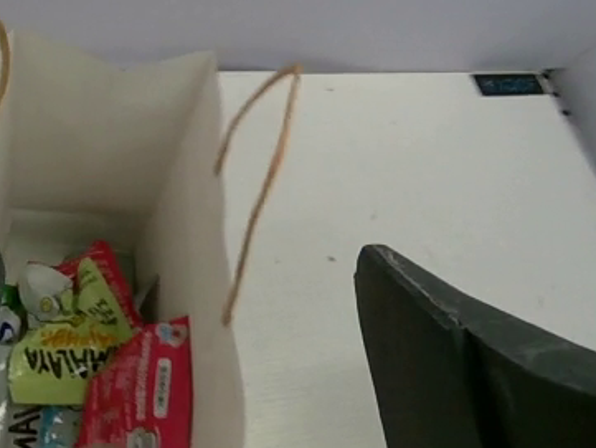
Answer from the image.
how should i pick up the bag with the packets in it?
lift it gently by both handles
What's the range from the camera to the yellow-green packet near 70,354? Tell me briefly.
The yellow-green packet near 70,354 sits 40.1 cm from the camera.
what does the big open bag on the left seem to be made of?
paper, by the look of it
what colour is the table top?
the table top is white.
